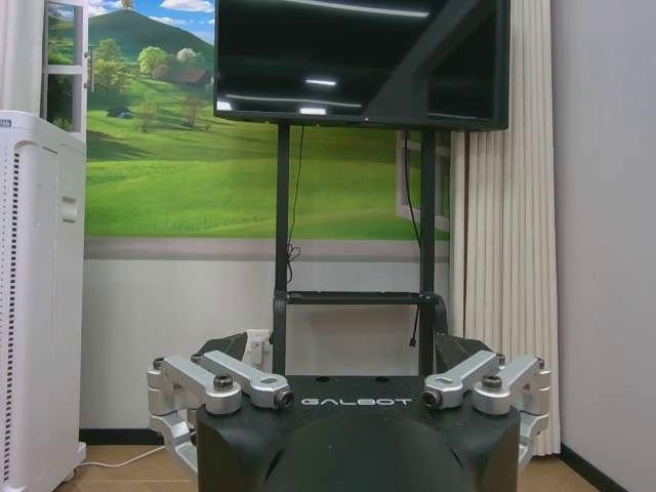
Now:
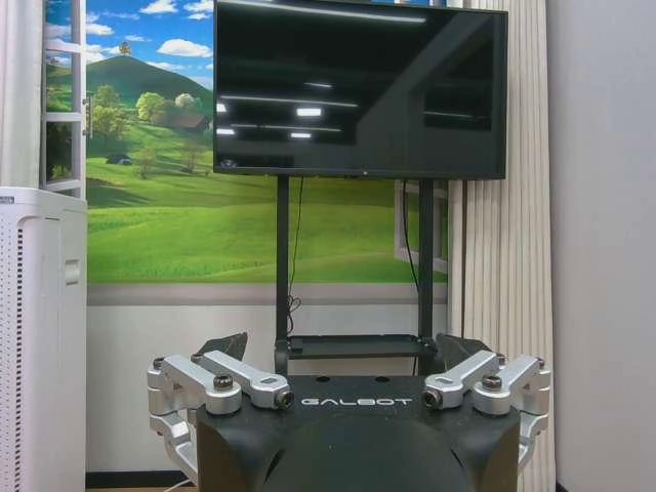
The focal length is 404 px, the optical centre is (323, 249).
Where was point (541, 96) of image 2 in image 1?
[545, 51]
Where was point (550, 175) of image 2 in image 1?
[554, 131]
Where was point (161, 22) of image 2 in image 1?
out of view
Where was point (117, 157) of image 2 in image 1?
[118, 110]
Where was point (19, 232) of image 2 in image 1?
[16, 156]
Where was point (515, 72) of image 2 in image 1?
[518, 26]
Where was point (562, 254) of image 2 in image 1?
[566, 209]
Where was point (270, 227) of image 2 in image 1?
[270, 182]
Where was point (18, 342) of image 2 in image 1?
[12, 268]
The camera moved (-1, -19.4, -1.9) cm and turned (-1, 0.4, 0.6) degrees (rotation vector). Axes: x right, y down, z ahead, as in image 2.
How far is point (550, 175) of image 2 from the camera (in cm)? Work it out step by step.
In image 1: (554, 131)
Lens distortion: small
With the camera's turn undone = (554, 131) rotated by (1, -0.4, -0.6) degrees = (550, 121)
Shift in y = 121 - 175 = -54 px
Pixels from centre = 121 - 249 = -128 px
Depth = (focal length * move down - pixels from centre * move ahead) / shift = (404 * (-19.4) - (-128) * (-1.9)) / (-54) = (-7837.6 - 243.2) / (-54) = -8080.8 / (-54) = 149.6 cm
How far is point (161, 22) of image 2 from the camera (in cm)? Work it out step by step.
In image 1: out of view, so can't triangulate
Estimated depth ≈ 149.9 cm
